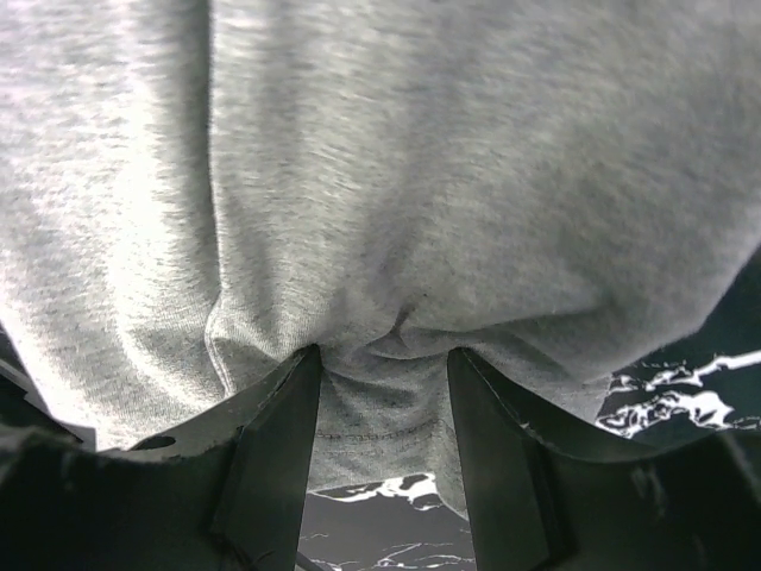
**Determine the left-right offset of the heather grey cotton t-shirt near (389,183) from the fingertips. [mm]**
3mm to the right or so.

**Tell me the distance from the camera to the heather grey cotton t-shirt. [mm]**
It's 108mm away.

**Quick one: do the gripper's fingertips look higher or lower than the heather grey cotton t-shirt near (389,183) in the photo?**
In the photo, the gripper's fingertips appear lower than the heather grey cotton t-shirt near (389,183).

